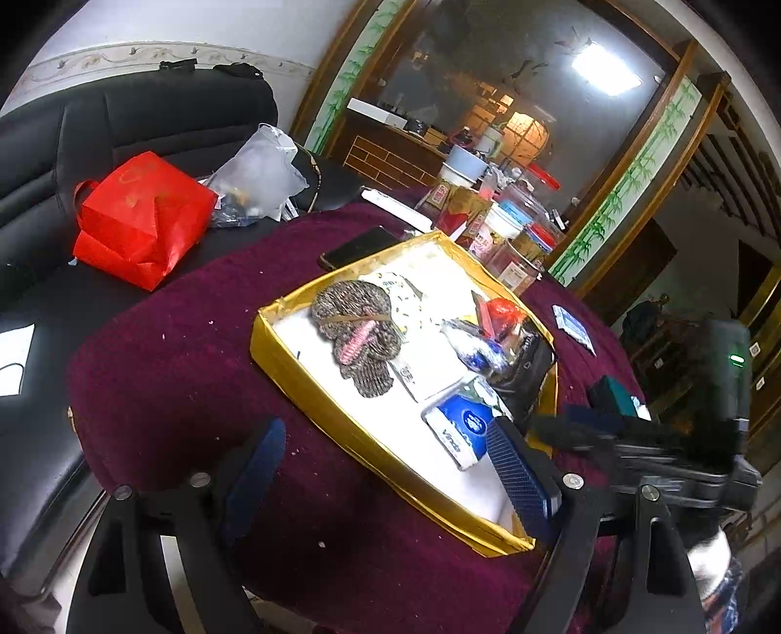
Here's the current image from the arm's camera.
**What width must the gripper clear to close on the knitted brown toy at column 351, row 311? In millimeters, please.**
46 millimeters

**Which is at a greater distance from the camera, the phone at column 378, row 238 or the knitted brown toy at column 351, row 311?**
the phone

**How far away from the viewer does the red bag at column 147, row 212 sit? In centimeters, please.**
42.7 centimeters

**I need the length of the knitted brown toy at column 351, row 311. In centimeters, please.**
8.4 centimeters

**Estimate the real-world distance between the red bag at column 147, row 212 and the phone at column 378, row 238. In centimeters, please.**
49.1 centimeters

